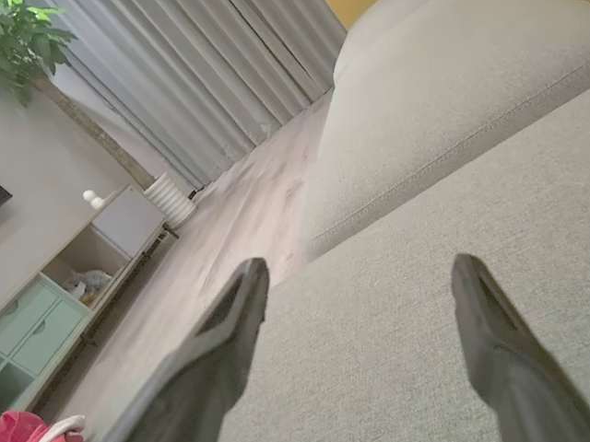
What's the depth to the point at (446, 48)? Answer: 0.806 meters from the camera.
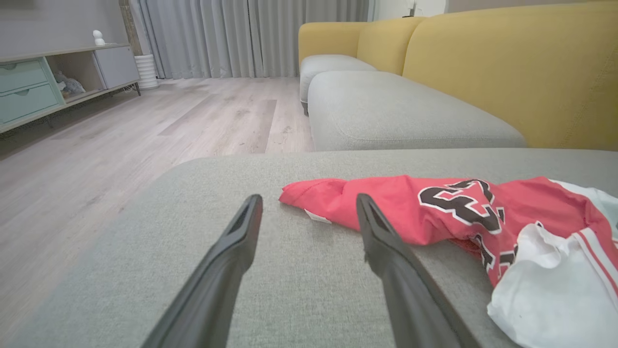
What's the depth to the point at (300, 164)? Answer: 0.401 meters from the camera.
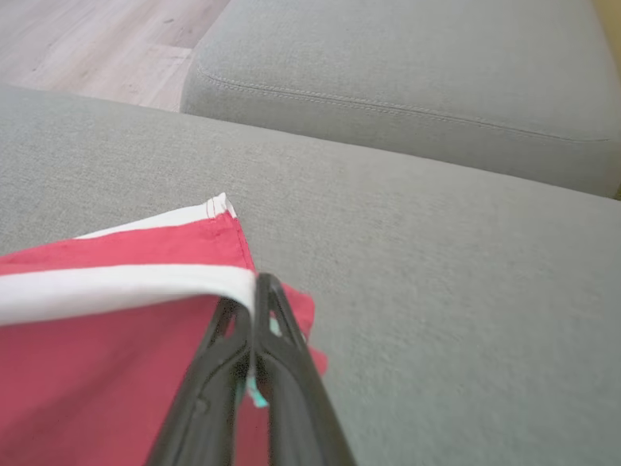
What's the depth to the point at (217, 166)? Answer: 0.338 meters from the camera.
